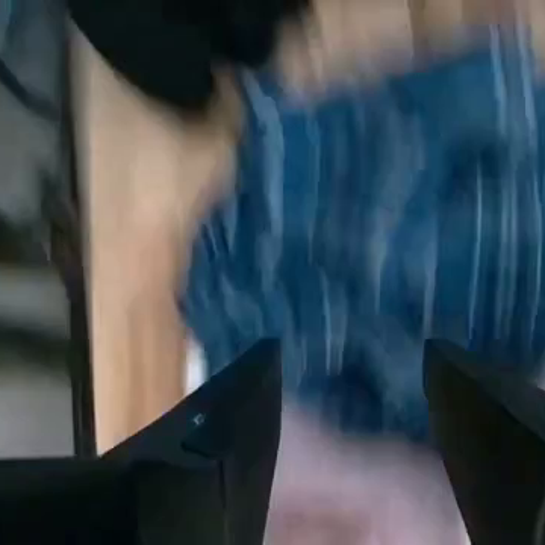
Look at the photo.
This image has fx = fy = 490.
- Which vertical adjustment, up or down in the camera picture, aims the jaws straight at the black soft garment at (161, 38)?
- In the picture, up.
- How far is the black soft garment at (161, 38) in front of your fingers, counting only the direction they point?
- About 36.2cm along the axis.
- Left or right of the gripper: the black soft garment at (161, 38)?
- It's left for the black soft garment at (161, 38).
